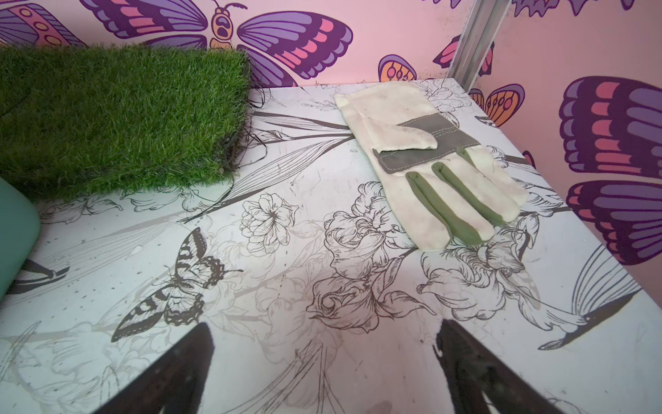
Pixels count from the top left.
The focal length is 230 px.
How far should you strafe to line up with the grey-patched glove at pixel (440, 161) in centimetres? Round it. 12 to the right
In the approach direction, what's the distance between the fingertips and the grey-patched glove at pixel (440, 161) in centimetres? Round it. 18
